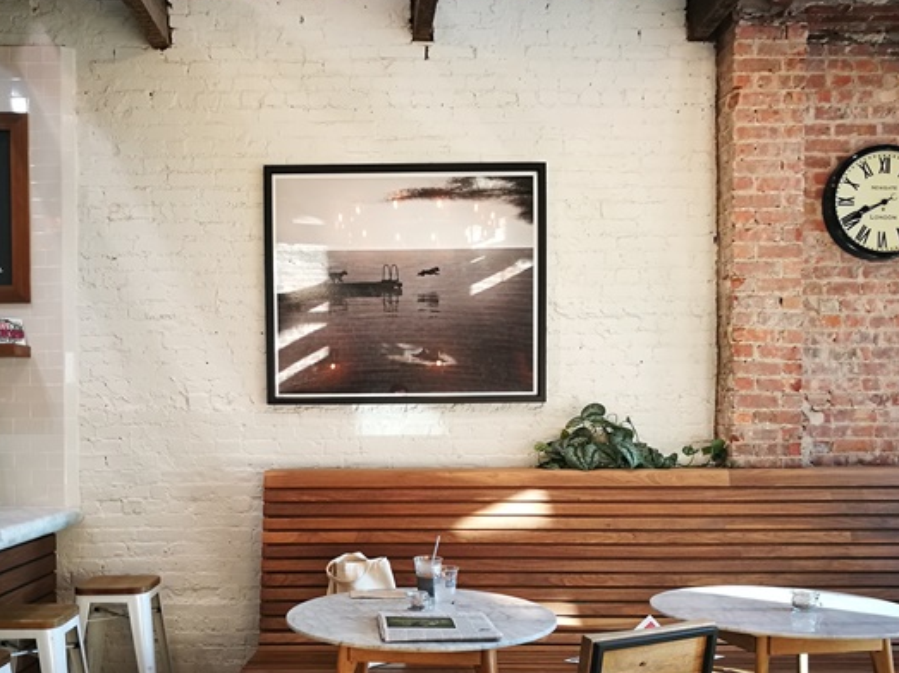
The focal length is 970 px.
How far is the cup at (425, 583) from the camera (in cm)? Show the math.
Endpoints: (435, 556), (432, 604)
Physical span ≈ 15.4 cm
Apparent span = √((435 - 432)² + (604 - 556)²) = 48 px
Depth = focal length · physical span / apparent span = 970 · 15.4 / 48 = 311.2 cm
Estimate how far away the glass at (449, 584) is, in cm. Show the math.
Endpoints: (449, 564), (445, 603)
Physical span ≈ 12.4 cm
Apparent span = √((449 - 445)² + (603 - 564)²) = 39 px
Depth = focal length · physical span / apparent span = 970 · 12.4 / 39 = 308.4 cm
